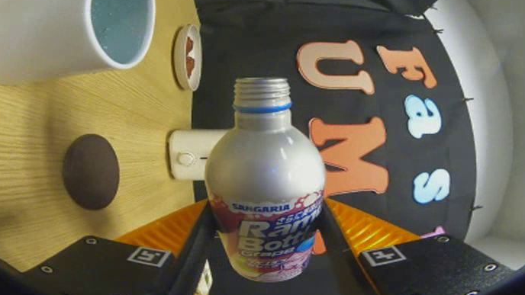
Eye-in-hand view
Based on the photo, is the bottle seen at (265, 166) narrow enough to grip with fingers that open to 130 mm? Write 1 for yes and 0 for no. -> 1
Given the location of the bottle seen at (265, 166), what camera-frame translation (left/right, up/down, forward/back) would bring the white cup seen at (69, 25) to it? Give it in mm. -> right 57, down 55, forward 54
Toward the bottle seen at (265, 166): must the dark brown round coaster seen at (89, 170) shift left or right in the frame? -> right
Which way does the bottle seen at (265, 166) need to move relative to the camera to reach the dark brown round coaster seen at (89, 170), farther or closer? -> farther
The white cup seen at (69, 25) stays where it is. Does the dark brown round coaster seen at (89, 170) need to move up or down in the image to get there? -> up
